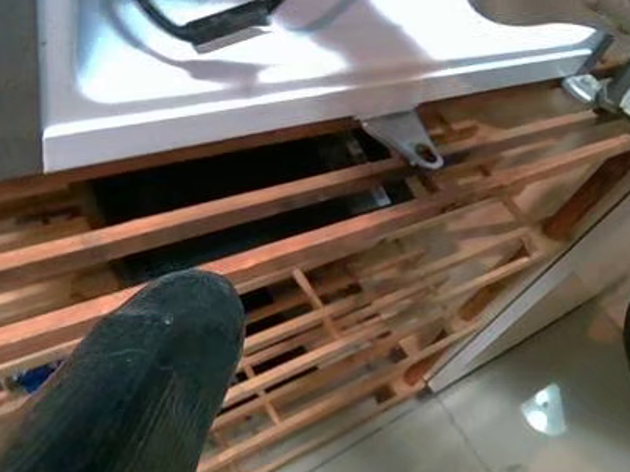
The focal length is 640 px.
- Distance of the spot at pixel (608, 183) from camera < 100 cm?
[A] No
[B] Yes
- [B]
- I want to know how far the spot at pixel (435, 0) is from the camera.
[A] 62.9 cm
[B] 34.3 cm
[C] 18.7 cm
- [B]
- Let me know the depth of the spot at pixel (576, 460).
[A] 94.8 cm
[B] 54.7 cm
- [A]
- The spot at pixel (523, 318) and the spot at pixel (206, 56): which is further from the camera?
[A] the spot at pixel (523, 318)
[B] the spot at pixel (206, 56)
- [A]
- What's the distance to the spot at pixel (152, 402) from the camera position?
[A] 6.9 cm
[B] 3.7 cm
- [A]
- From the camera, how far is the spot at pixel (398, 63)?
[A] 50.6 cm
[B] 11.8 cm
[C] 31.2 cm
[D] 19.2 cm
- [C]
